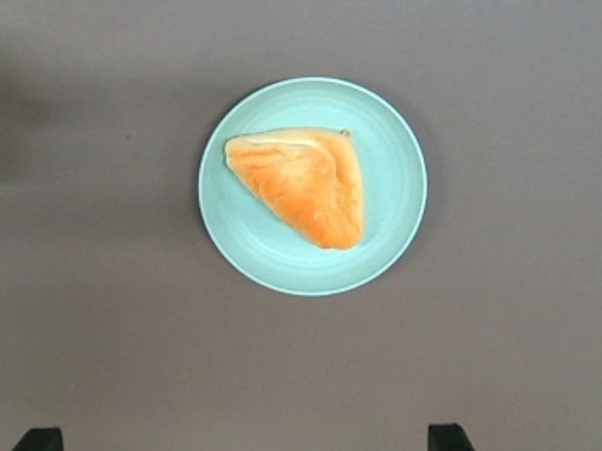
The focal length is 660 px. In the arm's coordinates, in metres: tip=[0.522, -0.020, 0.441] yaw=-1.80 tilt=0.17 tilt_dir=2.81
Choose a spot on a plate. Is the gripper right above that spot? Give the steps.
Plate: pixel (398, 144)
Where the gripper would land: (292, 110)
Offset right in the image ≈ 0.091 m
Offset up in the image ≈ -0.031 m
Image right, in the arm's axes = (cos(yaw), sin(yaw)) = (cos(-1.80), sin(-1.80)) = (-0.227, -0.974)
Image up, in the arm's axes = (-sin(yaw), cos(yaw)) = (0.974, -0.227)
Move = offset right × image right + offset up × image up = 0.091 × (-0.227, -0.974) + (-0.031) × (0.974, -0.227) = (-0.051, -0.082) m
Target = tip + move = (0.522, -0.020) + (-0.051, -0.082) = (0.471, -0.102) m
Distance to move = √((-0.051)² + (-0.082)²) = 0.097 m
Lined up (within 0.02 m)? 0.097 ≥ 0.02, so no
